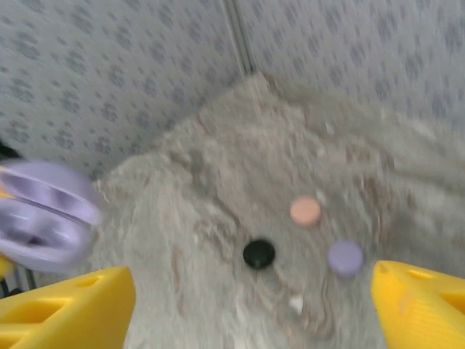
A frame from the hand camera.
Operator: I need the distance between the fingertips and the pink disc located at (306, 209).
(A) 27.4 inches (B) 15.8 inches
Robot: B
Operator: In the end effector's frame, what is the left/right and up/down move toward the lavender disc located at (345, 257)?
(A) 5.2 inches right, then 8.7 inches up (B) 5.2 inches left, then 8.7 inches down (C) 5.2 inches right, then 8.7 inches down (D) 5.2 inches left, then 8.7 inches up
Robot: C
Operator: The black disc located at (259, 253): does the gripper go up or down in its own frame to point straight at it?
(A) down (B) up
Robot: A
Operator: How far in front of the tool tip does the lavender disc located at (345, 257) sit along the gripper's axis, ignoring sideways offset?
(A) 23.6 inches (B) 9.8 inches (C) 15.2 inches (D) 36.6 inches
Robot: B
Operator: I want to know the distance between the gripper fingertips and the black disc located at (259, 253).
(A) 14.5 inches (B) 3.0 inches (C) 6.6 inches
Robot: A
